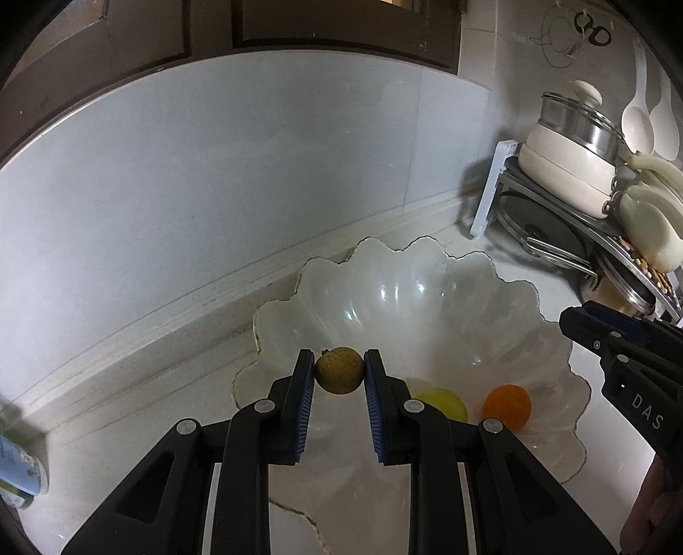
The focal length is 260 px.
Question: ok so the spot at (310, 134) and the spot at (400, 482), which one is further away from the camera in this shot
Answer: The spot at (310, 134)

Question: Could you check if the spot at (470, 347) is closer to the camera than 4 inches? Write 1 for yes and 0 for no.
Answer: 0

Question: How far does the spot at (460, 109) lie from the point of view of this shot in inches? Round it.
Answer: 11 inches

